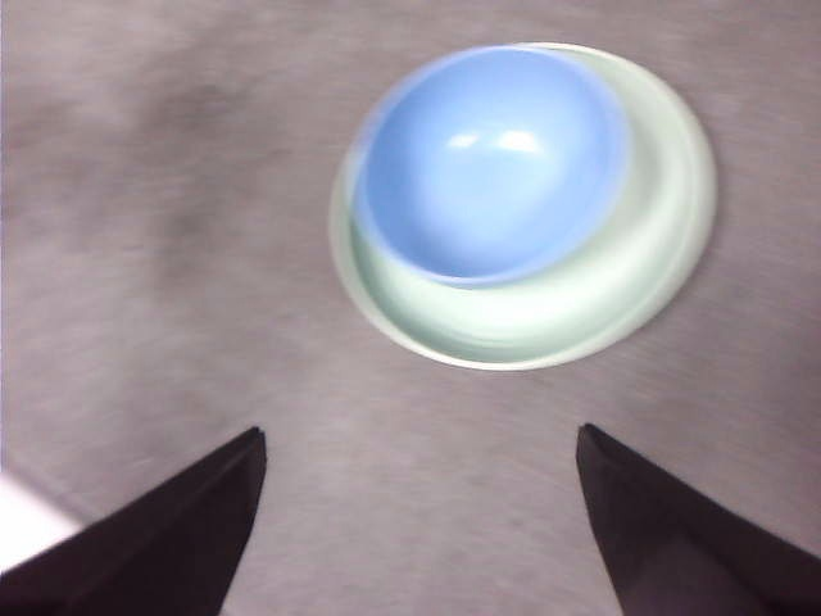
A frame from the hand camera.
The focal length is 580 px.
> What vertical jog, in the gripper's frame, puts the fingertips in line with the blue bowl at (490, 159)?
2.7cm up
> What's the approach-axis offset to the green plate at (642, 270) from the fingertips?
19.1cm
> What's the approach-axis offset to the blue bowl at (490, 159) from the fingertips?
26.6cm
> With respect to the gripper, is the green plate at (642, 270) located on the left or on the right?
right
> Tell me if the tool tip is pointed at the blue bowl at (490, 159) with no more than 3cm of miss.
nope
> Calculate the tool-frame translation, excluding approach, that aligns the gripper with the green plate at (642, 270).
11.7cm to the right, then 2.2cm down
